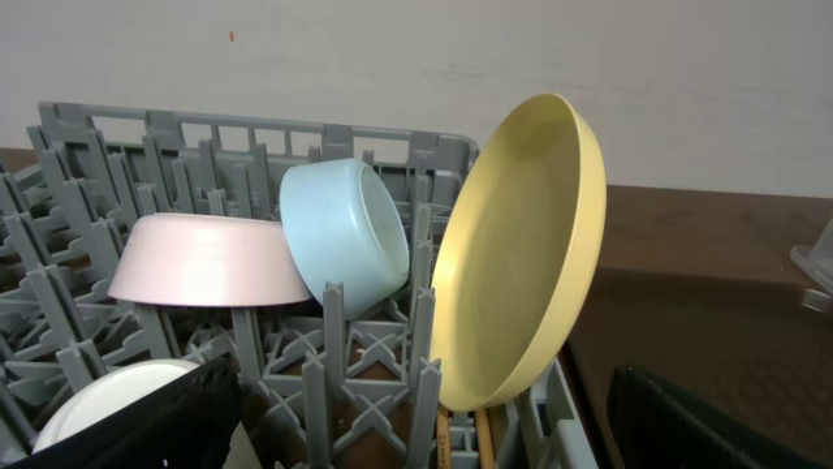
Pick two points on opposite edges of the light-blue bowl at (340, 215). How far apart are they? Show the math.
Actual size ≈ 10.2 cm
Edge pixels: (319, 163), (370, 305)
Apparent size = √((370 - 319)² + (305 - 163)²) = 151 px
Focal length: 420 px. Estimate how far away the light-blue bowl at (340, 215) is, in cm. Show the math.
Distance = focal length · actual size / apparent size = 420 · 10.2 / 151 = 28.4 cm
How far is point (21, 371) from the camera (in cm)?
26.2
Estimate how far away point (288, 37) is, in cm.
52.3
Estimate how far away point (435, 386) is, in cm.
19.8
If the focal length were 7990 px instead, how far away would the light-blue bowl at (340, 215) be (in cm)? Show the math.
Distance = focal length · actual size / apparent size = 7990 · 10.2 / 151 = 539.7 cm
